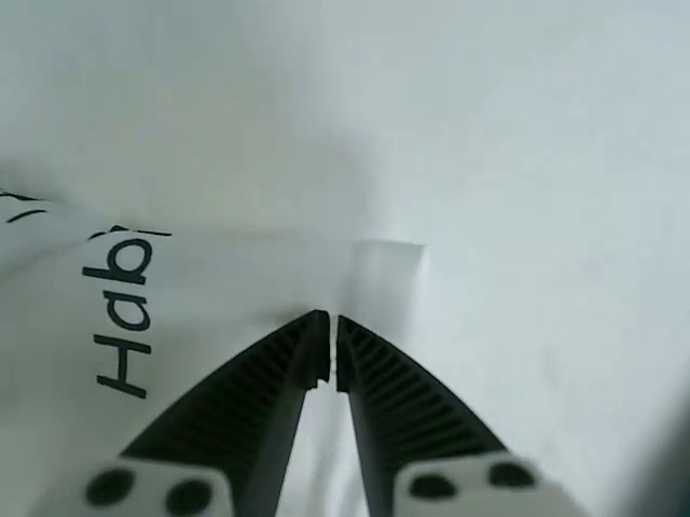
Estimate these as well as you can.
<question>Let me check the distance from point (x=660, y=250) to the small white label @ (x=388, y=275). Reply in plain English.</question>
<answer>The segment joining point (x=660, y=250) and the small white label @ (x=388, y=275) has a length of 91 mm.</answer>
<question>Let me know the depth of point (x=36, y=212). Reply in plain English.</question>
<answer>Along the camera's viewing axis, point (x=36, y=212) is 154 mm out.</answer>
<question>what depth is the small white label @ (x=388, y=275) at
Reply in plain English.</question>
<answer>The small white label @ (x=388, y=275) lies at roughly 164 mm from the camera.</answer>
